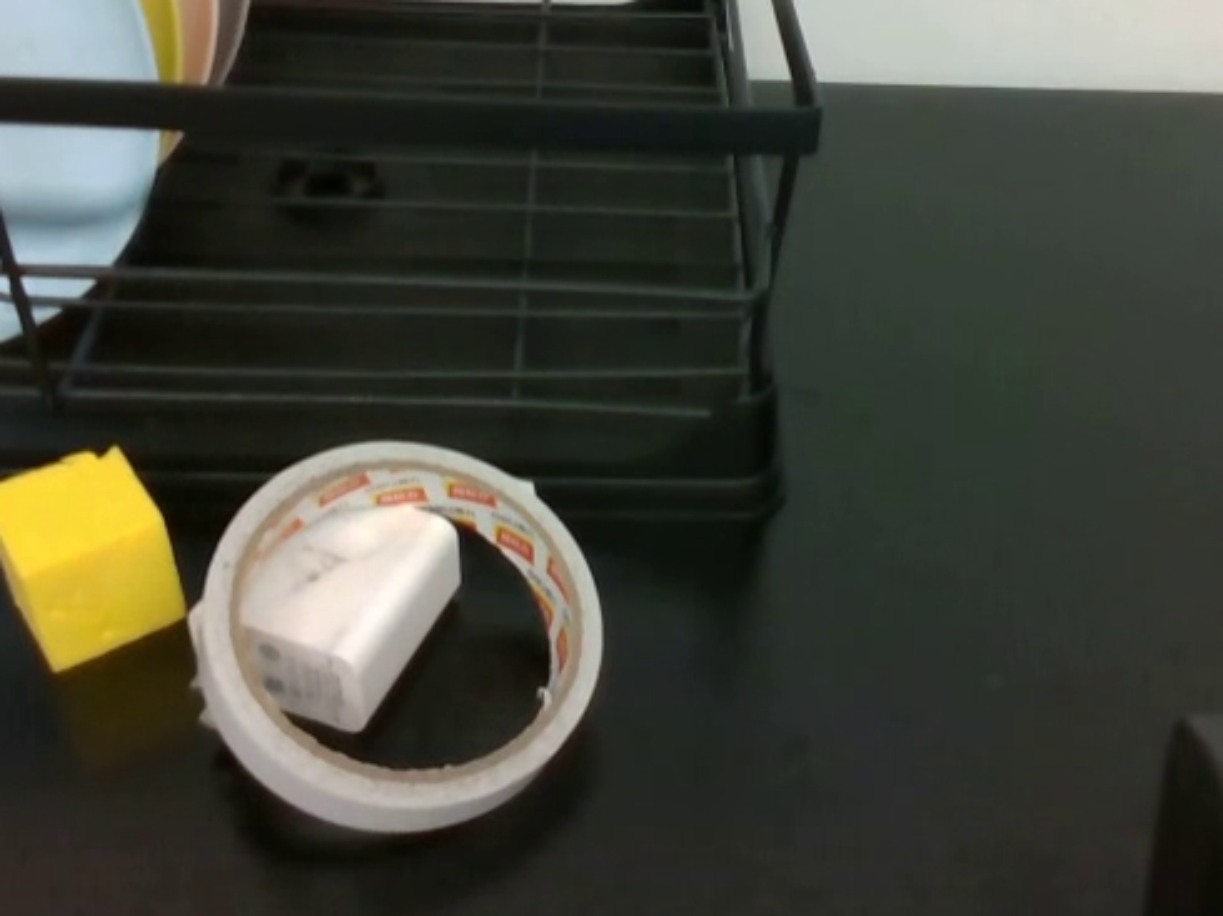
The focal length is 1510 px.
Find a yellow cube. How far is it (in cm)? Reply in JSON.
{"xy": [86, 552], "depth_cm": 37.2}
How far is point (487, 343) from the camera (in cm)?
49.6
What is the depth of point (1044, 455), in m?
0.480
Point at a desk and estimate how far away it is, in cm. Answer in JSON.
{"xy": [1076, 487], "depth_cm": 47.0}
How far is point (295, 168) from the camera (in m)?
0.557
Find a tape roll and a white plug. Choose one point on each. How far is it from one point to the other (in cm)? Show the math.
Tape roll: at (413, 792), depth: about 33.5 cm
White plug: at (338, 615), depth: about 36.6 cm
Gap across the image: about 4.2 cm
Depth gap = 36.6 - 33.5 = 3.1 cm
Straight-line distance = sqrt(gap across the image^2 + depth gap^2) = sqrt(4.2^2 + 3.1^2) = 5.2 cm
